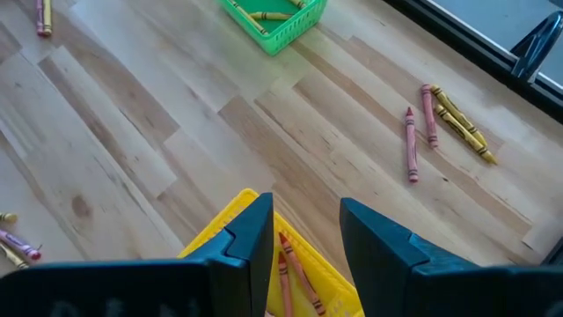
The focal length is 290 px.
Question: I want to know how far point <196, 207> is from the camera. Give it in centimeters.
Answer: 33.3 centimeters

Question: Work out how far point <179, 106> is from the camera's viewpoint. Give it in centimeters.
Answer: 37.1 centimeters

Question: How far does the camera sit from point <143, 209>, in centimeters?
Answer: 33.7 centimeters

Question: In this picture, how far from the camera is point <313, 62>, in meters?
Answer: 0.375 meters

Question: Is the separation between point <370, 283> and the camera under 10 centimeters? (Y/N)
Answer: Y

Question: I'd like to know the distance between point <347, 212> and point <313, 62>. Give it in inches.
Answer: 12.4 inches

